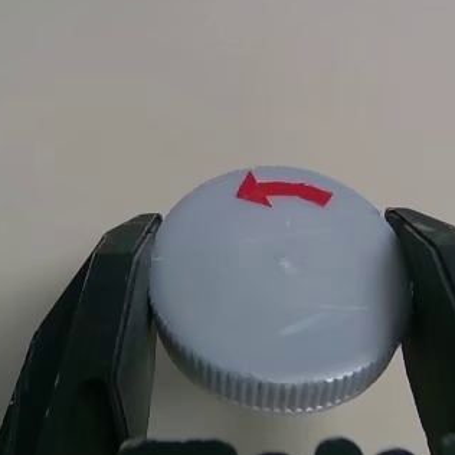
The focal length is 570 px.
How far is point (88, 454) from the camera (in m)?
0.077
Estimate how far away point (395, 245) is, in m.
0.112
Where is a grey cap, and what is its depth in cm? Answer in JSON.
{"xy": [277, 300], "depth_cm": 10.2}
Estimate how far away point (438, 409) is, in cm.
9.3
